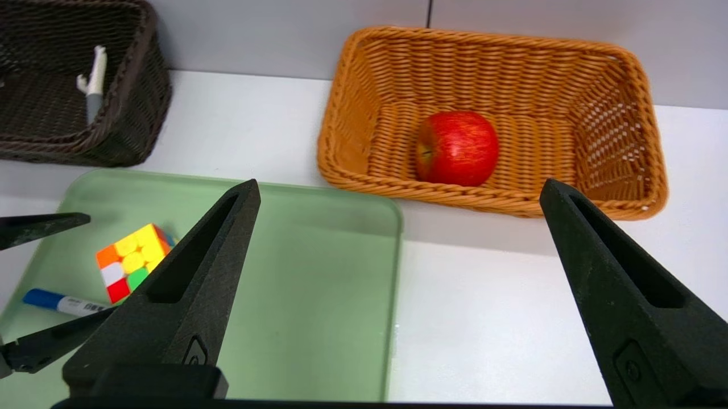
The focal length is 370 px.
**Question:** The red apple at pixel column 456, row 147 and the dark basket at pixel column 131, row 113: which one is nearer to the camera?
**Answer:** red apple

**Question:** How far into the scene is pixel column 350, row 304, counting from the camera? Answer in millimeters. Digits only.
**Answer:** 357

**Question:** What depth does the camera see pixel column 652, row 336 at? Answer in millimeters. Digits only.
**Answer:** 67

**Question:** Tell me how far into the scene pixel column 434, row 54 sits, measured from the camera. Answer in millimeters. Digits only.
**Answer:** 400

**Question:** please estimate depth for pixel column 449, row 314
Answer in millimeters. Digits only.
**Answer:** 350

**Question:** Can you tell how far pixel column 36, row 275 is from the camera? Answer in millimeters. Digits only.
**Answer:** 386

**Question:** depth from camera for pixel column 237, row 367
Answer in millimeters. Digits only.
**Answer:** 338

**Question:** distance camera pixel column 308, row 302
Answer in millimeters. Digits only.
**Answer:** 360

